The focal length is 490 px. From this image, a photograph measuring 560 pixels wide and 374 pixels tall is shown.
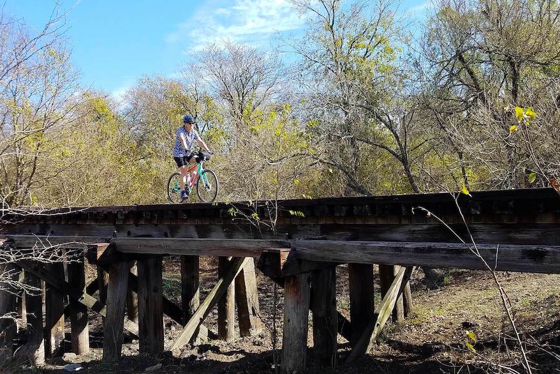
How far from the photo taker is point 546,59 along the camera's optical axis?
10.3m

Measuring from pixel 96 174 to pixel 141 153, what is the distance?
6.29 m

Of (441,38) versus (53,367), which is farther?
(441,38)

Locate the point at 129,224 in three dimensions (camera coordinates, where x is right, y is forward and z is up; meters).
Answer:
(-2.17, 7.04, -0.54)

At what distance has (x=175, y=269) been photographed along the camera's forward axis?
18029mm

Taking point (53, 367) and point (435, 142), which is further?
point (435, 142)

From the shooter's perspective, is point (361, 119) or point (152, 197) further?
point (152, 197)

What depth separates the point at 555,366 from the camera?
509 cm

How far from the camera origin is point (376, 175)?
13.5 metres

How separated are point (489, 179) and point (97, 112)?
15.0m

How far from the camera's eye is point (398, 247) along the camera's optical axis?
426 centimetres

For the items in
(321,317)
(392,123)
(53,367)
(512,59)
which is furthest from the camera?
(392,123)

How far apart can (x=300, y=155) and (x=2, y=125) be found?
22.1ft

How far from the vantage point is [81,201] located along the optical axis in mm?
14978

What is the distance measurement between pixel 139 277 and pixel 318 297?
2.99m

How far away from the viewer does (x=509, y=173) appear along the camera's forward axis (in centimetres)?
866

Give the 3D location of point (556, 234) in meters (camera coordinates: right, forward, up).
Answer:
(2.10, 3.73, -0.36)

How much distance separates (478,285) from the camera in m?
10.6

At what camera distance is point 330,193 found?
14.3 m

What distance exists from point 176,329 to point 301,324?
6118 mm

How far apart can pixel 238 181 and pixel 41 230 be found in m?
5.34

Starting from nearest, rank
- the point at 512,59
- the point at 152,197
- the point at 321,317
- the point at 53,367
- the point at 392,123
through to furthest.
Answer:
the point at 321,317 → the point at 53,367 → the point at 512,59 → the point at 392,123 → the point at 152,197

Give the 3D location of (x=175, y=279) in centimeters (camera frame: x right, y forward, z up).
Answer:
(-344, 1608, -302)
